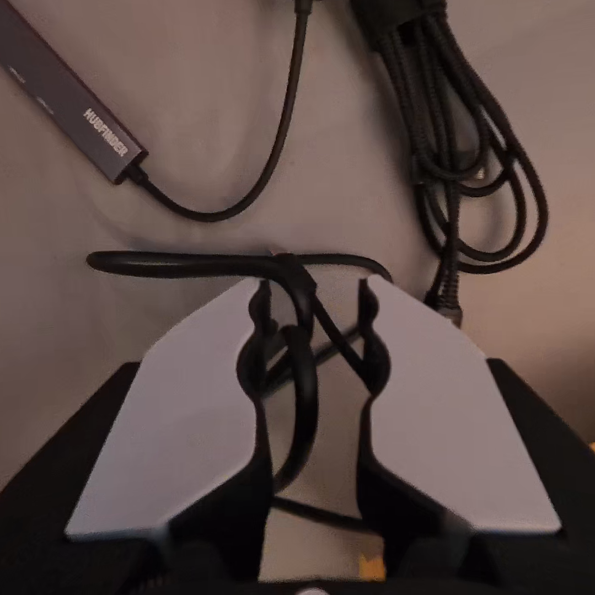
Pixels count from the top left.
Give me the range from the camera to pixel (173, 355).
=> Approximately 98 millimetres.
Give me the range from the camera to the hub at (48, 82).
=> Approximately 207 millimetres.
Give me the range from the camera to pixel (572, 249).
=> Approximately 197 millimetres.
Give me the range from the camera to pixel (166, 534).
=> Approximately 63 millimetres.
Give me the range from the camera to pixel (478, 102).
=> Approximately 178 millimetres.
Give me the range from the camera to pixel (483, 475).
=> Approximately 69 millimetres.
